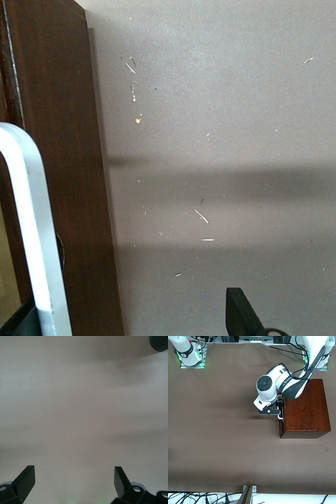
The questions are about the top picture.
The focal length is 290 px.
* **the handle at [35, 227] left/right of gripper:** left
